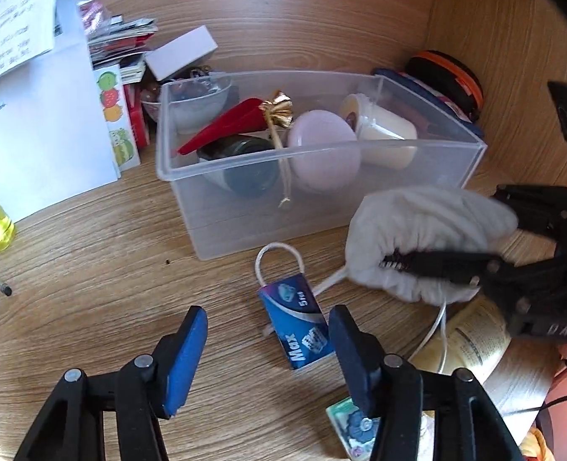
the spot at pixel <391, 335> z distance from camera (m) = 0.135
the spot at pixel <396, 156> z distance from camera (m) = 0.144
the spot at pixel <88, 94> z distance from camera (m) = 0.143
